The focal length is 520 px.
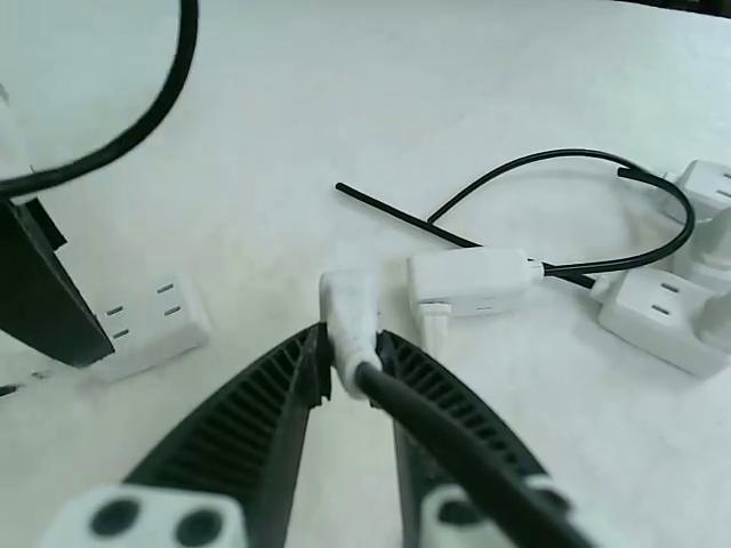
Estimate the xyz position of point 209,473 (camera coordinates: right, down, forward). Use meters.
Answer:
(-0.024, 0.033, 0.084)

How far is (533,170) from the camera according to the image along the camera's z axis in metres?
0.277

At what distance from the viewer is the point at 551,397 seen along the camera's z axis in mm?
211

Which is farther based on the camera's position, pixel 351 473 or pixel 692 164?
pixel 692 164

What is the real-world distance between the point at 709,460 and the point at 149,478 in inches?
8.06

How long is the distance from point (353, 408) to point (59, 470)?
0.119 m

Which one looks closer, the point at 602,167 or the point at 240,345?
the point at 240,345

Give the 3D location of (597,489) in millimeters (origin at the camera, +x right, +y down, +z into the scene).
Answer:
(88, 82, 192)

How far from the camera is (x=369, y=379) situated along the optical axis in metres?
0.101

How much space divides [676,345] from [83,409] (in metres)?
0.244

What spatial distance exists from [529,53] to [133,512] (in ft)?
1.115

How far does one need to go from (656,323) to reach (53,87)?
37.4 centimetres

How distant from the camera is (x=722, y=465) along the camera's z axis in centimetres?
19.4

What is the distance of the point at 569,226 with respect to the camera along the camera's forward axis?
257 mm

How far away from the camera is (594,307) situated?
23.2 cm

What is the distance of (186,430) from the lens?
0.092 m

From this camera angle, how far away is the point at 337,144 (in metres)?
0.297

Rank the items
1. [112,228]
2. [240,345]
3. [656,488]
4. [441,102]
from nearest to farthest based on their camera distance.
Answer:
[656,488] < [240,345] < [112,228] < [441,102]

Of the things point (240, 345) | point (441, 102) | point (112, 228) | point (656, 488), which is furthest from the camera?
point (441, 102)

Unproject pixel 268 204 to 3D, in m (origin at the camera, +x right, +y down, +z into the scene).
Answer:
(-0.048, -0.033, 0.275)

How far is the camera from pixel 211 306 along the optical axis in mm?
244

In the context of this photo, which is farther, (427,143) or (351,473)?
(427,143)

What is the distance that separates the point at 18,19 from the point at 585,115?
0.413m
